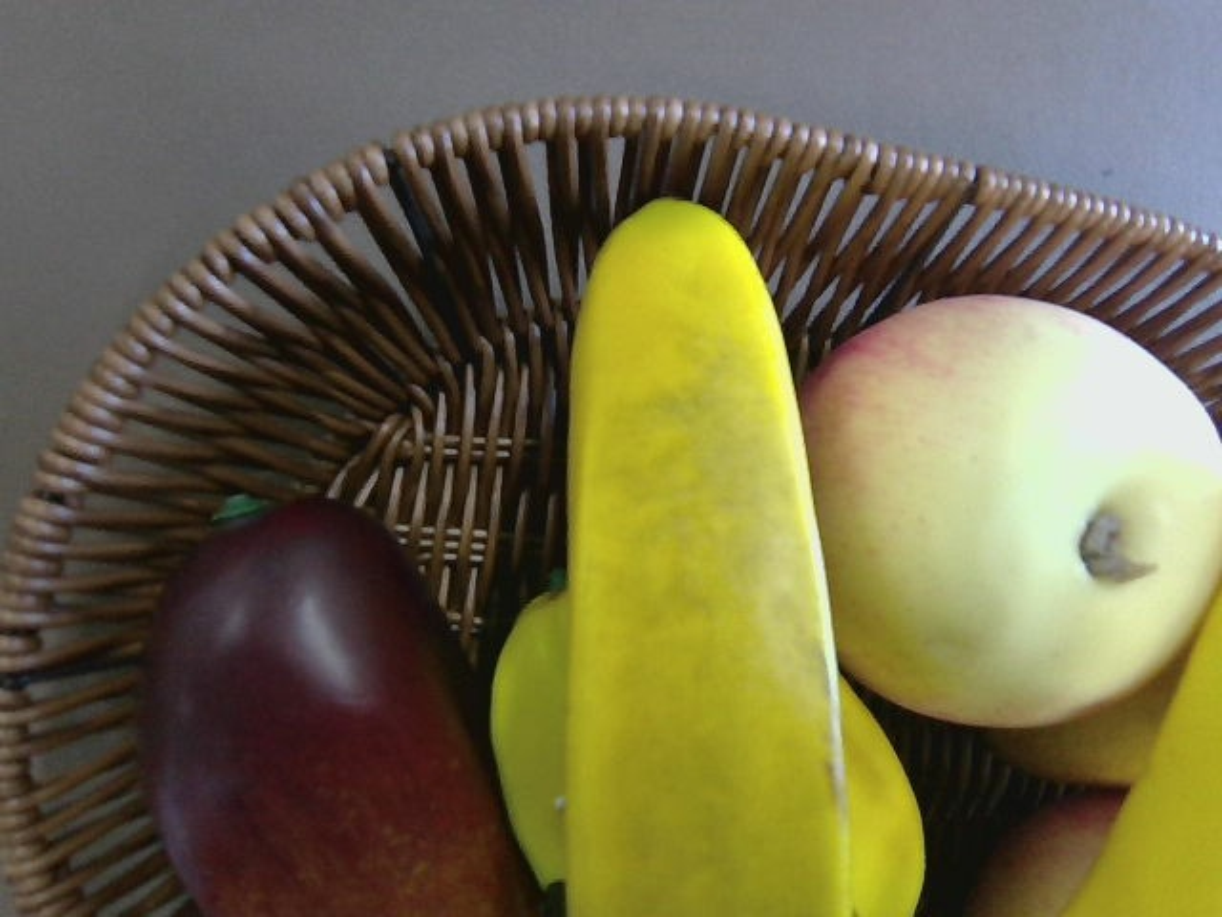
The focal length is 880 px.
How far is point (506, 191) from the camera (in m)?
0.16
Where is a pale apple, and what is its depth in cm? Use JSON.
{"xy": [1016, 472], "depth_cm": 13.9}
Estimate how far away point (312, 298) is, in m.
0.16
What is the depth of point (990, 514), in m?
0.14
